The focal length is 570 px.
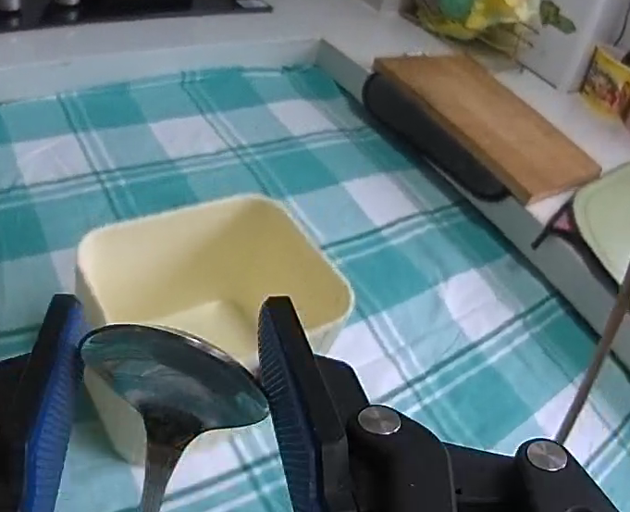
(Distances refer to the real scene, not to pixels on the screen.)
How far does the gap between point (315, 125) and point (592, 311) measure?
0.430 metres

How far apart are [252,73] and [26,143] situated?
1.161ft

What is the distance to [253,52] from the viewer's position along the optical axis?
780 millimetres

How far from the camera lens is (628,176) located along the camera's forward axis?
768mm

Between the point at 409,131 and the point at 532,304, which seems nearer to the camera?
the point at 532,304

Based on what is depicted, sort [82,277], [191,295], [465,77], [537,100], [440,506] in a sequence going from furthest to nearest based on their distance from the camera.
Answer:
[537,100], [465,77], [191,295], [82,277], [440,506]

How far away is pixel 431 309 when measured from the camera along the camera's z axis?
22.40 inches

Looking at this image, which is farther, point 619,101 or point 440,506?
point 619,101

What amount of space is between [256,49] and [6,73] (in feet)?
1.176

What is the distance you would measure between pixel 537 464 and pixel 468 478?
11mm

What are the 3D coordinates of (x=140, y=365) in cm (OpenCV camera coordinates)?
(-3.9, 2.6, 12.7)

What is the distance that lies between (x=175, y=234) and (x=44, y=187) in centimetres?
22.0

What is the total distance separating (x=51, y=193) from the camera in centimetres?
52.3

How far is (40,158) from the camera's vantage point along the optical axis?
55.2 cm

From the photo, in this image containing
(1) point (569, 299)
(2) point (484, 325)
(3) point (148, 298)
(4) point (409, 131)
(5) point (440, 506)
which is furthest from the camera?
(4) point (409, 131)

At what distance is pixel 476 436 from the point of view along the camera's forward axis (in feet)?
1.571

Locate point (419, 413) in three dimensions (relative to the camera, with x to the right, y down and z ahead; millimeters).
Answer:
(95, 136, 481)

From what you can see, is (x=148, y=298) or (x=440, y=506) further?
(x=148, y=298)

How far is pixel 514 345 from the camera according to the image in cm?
56.9

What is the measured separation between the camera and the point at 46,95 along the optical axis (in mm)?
618

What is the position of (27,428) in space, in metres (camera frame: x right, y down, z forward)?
(-0.042, 0.028, 0.076)

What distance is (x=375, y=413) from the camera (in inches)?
3.61

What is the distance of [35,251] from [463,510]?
0.477 metres
